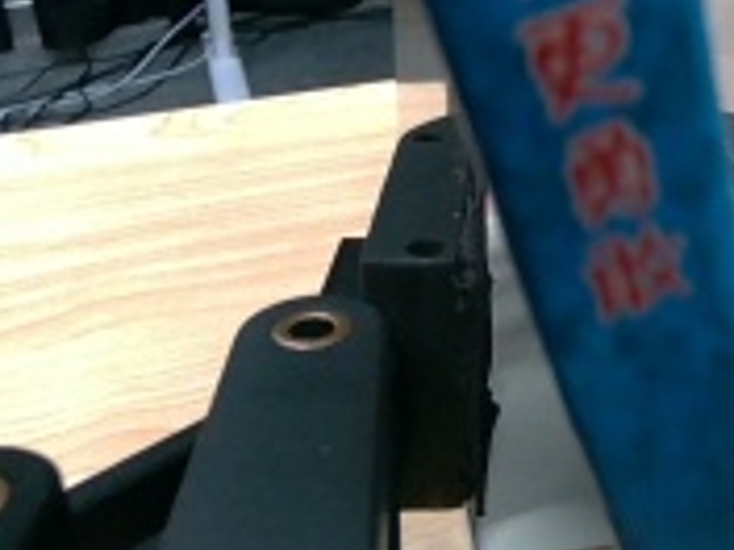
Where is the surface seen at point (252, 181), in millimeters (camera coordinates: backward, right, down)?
(-350, -41, -36)

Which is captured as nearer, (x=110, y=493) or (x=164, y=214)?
(x=110, y=493)

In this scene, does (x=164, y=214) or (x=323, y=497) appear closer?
(x=323, y=497)

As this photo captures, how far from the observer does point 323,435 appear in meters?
0.066

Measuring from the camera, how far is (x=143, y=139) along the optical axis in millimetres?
378

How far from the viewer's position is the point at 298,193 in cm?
34.1

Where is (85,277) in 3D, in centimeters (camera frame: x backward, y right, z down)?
(-30.5, -8.7, 0.0)

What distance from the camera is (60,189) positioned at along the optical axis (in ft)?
1.146

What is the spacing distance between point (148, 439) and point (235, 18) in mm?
1896

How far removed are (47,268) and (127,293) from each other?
3.1cm

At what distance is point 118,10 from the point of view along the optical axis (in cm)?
192.8

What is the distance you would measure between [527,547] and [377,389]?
15.4cm

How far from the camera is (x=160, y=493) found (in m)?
0.078

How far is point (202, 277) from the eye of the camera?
0.302 meters

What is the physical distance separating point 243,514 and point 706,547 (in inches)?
1.62

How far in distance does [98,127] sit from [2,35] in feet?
5.599

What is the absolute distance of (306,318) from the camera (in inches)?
3.17

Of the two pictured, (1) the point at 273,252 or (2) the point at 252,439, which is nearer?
(2) the point at 252,439

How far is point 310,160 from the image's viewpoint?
35.9cm

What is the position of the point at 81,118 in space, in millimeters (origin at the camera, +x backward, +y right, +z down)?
(-1725, -503, -285)
